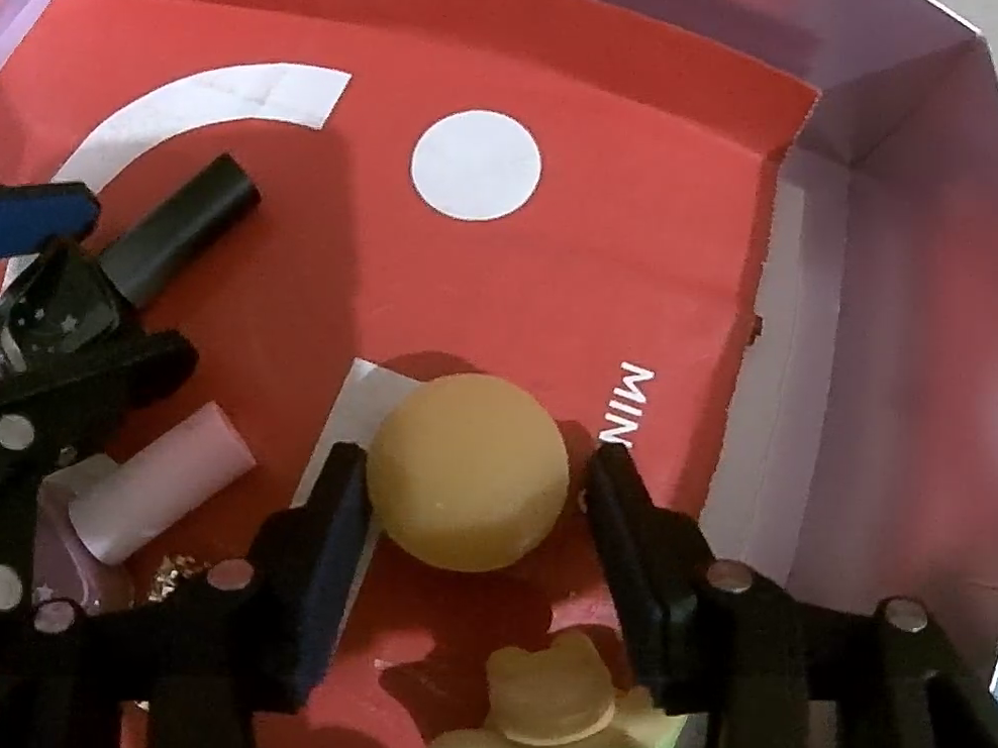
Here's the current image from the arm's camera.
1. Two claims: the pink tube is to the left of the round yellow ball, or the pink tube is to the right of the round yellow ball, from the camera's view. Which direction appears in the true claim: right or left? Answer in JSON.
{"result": "left"}
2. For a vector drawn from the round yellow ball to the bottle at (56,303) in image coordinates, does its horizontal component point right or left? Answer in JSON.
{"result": "left"}
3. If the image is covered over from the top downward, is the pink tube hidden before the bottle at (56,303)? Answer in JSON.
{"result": "no"}
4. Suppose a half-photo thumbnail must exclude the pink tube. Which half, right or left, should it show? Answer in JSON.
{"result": "right"}
